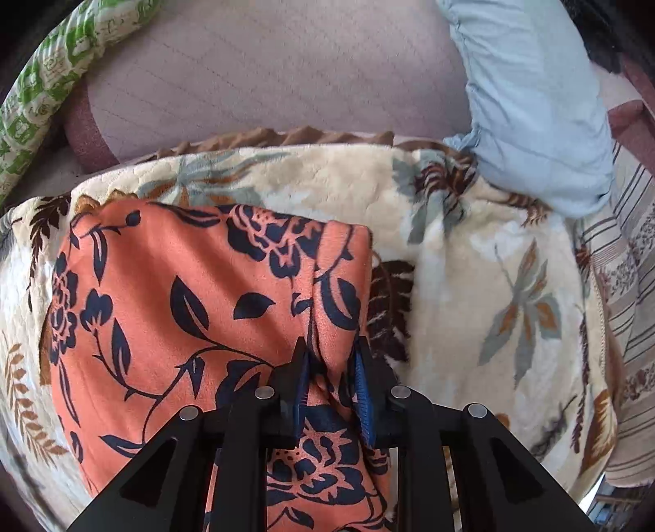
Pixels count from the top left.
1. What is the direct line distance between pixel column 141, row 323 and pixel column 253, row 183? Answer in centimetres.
Roughly 13.7 cm in a straight line.
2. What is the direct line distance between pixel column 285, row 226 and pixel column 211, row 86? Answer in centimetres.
Roughly 19.7 cm in a straight line.
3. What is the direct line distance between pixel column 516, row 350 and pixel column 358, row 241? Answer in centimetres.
Roughly 18.8 cm in a straight line.
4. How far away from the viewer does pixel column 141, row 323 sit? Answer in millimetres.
The depth is 99 mm.
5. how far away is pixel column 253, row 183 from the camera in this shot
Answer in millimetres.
Approximately 189 mm.
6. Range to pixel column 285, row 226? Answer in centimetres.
The depth is 13.0 cm.
